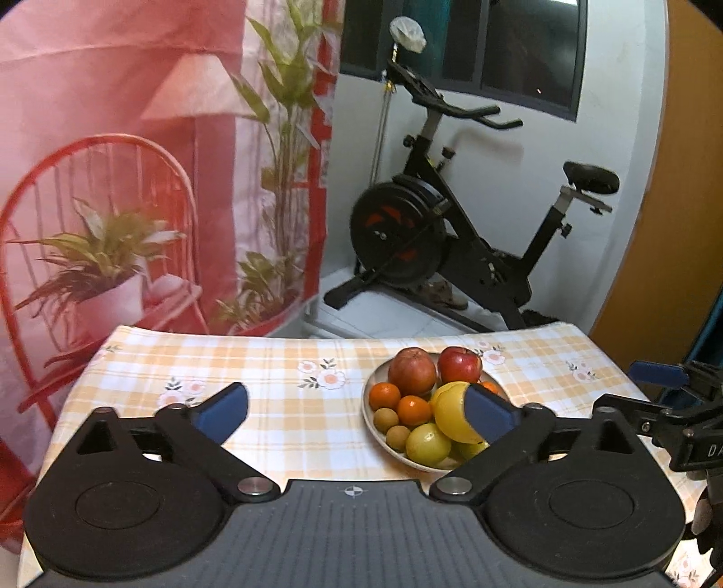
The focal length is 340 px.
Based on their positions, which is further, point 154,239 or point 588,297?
point 588,297

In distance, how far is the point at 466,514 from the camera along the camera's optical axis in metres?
0.05

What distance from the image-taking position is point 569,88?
1017mm

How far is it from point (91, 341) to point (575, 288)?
5.394 ft

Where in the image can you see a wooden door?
[678,226]

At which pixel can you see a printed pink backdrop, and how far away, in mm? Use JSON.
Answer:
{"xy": [136, 181], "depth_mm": 438}

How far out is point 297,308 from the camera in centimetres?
107.2

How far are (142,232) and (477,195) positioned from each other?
1.36m

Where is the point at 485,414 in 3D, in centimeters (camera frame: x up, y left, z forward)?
(-3.9, -4.7, 11.1)

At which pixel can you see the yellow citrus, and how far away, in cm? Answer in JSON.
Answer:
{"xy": [448, 412], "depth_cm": 31.2}

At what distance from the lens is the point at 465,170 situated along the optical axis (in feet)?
4.60

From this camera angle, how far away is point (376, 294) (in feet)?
5.25

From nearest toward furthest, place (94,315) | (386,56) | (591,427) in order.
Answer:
(591,427)
(94,315)
(386,56)

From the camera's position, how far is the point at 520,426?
3.24 inches

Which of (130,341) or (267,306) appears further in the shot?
(267,306)

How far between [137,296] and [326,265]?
3.856 ft

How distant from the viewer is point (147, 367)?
0.41m

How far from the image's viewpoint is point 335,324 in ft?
4.51

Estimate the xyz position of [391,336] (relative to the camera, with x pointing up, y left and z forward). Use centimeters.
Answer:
(-12.2, -14.6, 134.9)

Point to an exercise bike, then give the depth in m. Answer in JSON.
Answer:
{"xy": [452, 235], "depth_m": 1.300}

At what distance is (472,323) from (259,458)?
4.198ft
